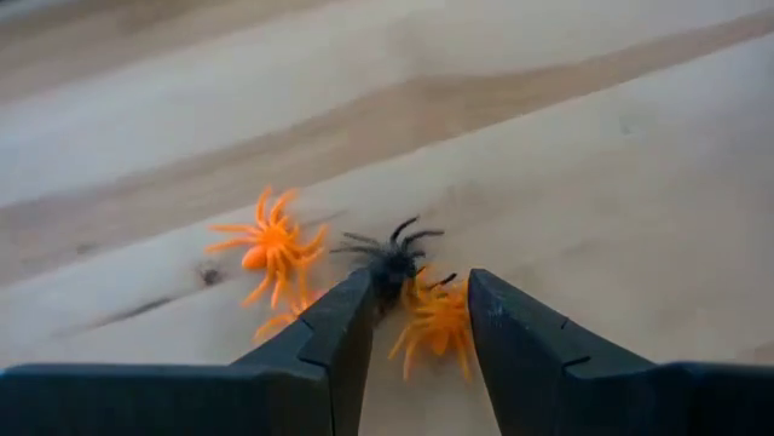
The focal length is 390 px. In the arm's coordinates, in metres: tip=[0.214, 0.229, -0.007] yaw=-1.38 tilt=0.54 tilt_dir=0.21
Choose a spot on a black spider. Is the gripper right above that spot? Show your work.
Black spider: at (391, 256)
Where the gripper would land: (424, 290)
Gap right in the picture: about -0.010 m
Gap up in the picture: about 0.009 m
Picture right, in the arm's axes = (cos(yaw), sin(yaw)) = (cos(-1.38), sin(-1.38)) = (0.190, -0.982)
Picture up, in the arm's axes = (-sin(yaw), cos(yaw)) = (0.982, 0.190)
Move = gap right * picture right + gap up * picture up = -0.010 * (0.190, -0.982) + 0.009 * (0.982, 0.190) = (0.007, 0.012) m
New position = tip + move = (0.214, 0.229) + (0.007, 0.012) = (0.221, 0.241) m
Distance to move = sqrt(0.007^2 + 0.012^2) = 0.014 m
Lined up (within 0.02 m)? 0.014 < 0.02, so yes
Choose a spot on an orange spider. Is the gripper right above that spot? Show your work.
Orange spider: at (275, 254)
Where the gripper would land: (424, 290)
Gap right in the picture: about -0.043 m
Gap up in the picture: about 0.009 m
Picture right, in the arm's axes = (cos(yaw), sin(yaw)) = (cos(-1.38), sin(-1.38)) = (0.190, -0.982)
Picture up, in the arm's axes = (-sin(yaw), cos(yaw)) = (0.982, 0.190)
Move = gap right * picture right + gap up * picture up = -0.043 * (0.190, -0.982) + 0.009 * (0.982, 0.190) = (0.001, 0.044) m
New position = tip + move = (0.214, 0.229) + (0.001, 0.044) = (0.215, 0.273) m
Distance to move = sqrt(0.001^2 + 0.044^2) = 0.044 m
Lined up (within 0.02 m)? 0.044 >= 0.02, so no
